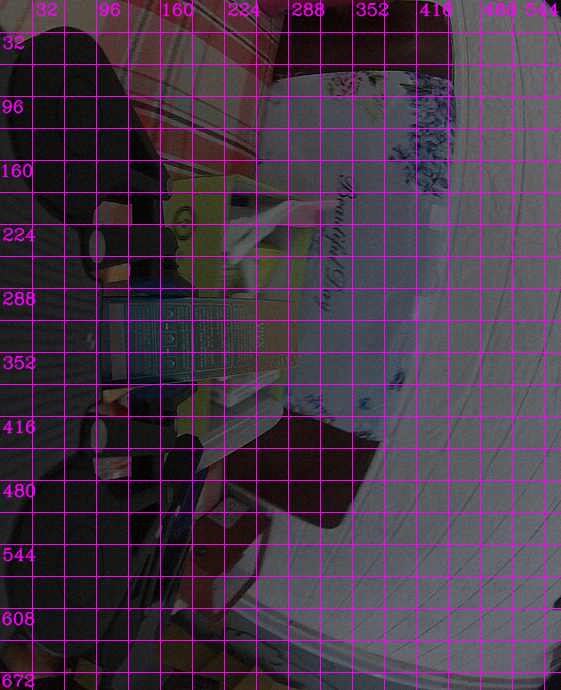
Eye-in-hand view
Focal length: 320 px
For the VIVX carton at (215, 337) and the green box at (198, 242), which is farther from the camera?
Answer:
Comparing the green box at (198, 242) and the VIVX carton at (215, 337), the more distant object is the green box.
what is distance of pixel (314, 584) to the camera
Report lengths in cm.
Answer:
Pixel (314, 584) lies at roughly 56.9 cm from the camera.
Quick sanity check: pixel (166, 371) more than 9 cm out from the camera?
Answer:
yep
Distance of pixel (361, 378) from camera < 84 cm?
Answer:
yep
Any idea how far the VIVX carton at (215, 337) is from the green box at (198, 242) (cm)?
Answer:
A string stretched from the VIVX carton at (215, 337) to the green box at (198, 242) would measure 17.5 cm.
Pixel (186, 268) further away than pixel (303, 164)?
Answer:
nope
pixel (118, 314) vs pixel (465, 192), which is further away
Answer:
Comparing how far pixel (118, 314) and pixel (465, 192) are from the camera, the farther is pixel (465, 192).
